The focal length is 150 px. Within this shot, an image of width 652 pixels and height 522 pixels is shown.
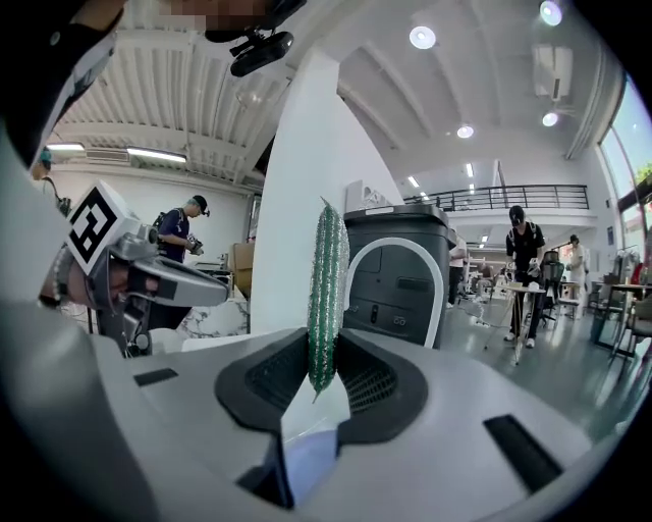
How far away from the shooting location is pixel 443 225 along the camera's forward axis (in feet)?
1.861

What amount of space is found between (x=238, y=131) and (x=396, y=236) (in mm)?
2710

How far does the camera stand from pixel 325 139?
27.43 inches

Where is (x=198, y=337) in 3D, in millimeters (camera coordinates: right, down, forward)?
(-668, 434, 600)

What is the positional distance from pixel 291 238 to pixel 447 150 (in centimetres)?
589.3

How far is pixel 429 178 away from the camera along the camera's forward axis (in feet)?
14.210

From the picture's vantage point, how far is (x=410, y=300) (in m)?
0.584

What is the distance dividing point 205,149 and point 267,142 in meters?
1.120

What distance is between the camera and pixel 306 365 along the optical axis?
0.096 meters

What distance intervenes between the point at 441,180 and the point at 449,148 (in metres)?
1.107

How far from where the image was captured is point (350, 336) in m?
0.091

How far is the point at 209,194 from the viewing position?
267.6 cm

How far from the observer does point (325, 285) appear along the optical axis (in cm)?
10.1

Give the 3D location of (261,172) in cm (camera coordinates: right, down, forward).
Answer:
(-130.4, -163.0, 271.6)

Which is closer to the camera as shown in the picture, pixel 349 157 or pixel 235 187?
pixel 349 157

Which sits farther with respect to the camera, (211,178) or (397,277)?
(211,178)

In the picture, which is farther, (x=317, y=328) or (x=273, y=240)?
(x=273, y=240)

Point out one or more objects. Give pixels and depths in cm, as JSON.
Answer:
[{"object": "scrubber", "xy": [329, 290], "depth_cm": 10.1}]
